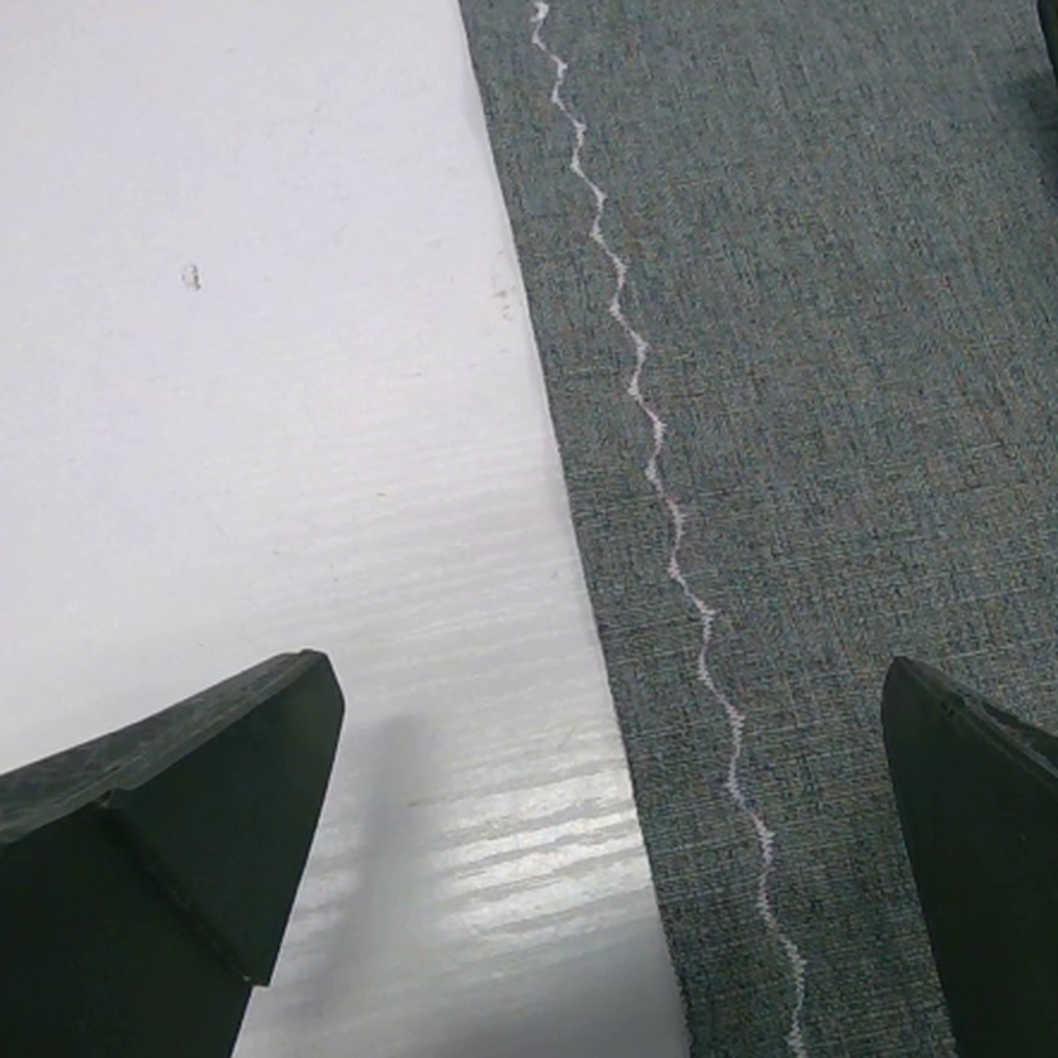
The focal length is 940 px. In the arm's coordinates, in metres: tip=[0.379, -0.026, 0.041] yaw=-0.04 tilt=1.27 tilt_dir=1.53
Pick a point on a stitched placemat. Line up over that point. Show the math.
Stitched placemat: pixel (872, 410)
Spot straight below the gripper: (610, 717)
Error right in the image ≈ 0.055 m
Error up in the image ≈ 0.068 m
Image right, in the arm's axes = (cos(yaw), sin(yaw)) = (cos(-0.04), sin(-0.04)) = (0.999, -0.040)
Image up, in the arm's axes = (-sin(yaw), cos(yaw)) = (0.040, 0.999)
Move = error right × image right + error up × image up = 0.055 × (0.999, -0.040) + 0.068 × (0.040, 0.999) = (0.058, 0.066) m
Goal = tip + move = (0.379, -0.026) + (0.058, 0.066) = (0.437, 0.040) m
Length of the move = √(0.058² + 0.066²) = 0.088 m
Lined up before the move (within 0.02 m)? 0.088 ≥ 0.02, so no
